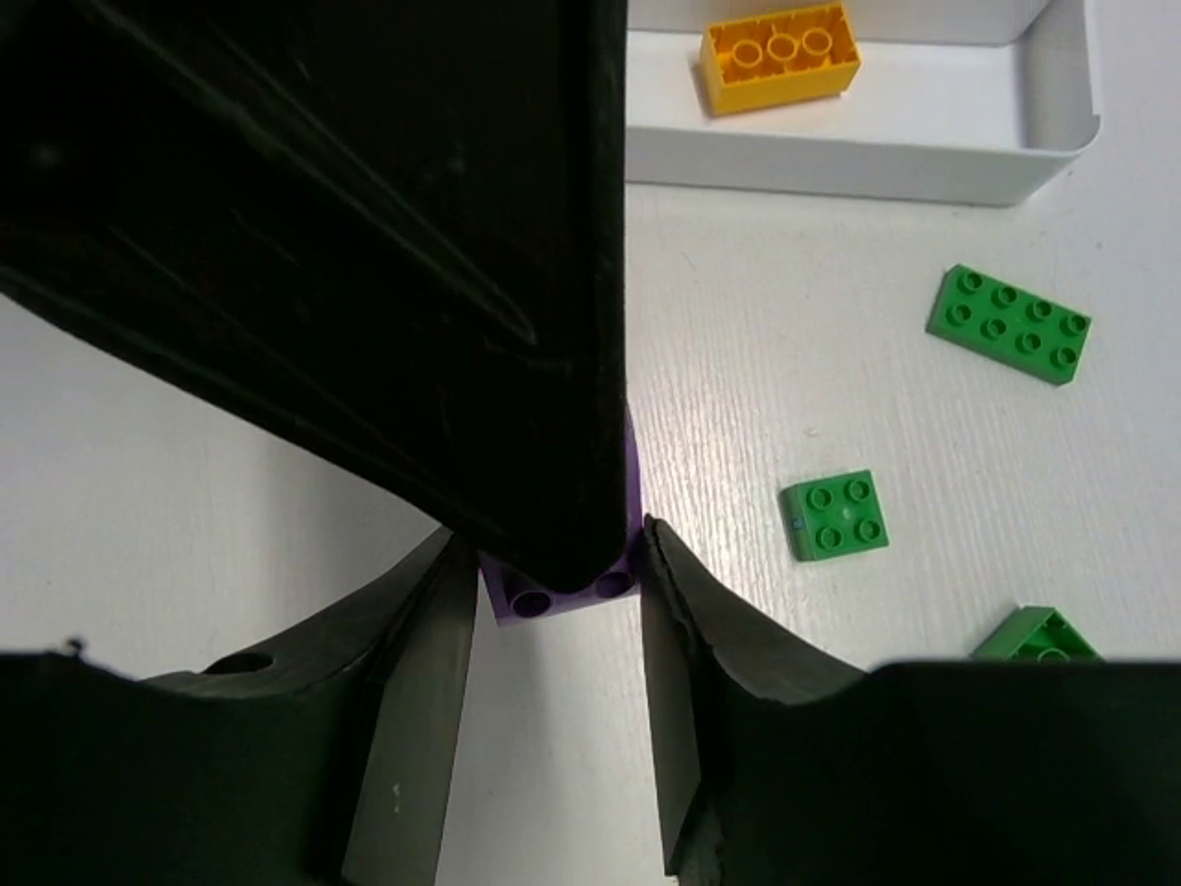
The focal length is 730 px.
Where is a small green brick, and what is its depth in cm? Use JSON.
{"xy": [986, 314], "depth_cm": 31.3}
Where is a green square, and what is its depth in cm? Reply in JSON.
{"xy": [1036, 635], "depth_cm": 28.5}
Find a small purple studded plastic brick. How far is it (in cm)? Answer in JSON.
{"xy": [519, 598], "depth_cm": 13.7}
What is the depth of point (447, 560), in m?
0.12
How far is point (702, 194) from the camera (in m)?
0.33
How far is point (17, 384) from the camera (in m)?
0.31
